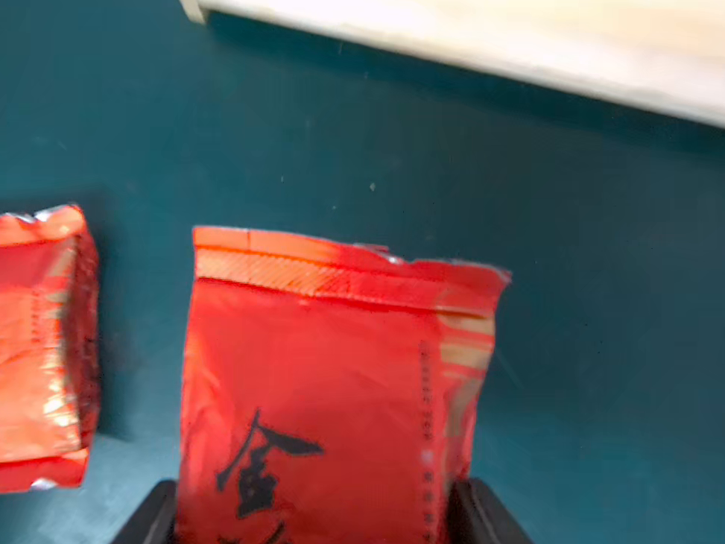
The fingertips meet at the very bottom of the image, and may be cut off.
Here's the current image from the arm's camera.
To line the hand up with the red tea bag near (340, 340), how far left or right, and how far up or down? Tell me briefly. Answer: 0.005m to the right and 0.034m up in the gripper frame.
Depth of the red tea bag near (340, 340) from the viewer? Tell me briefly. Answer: 0.085m.
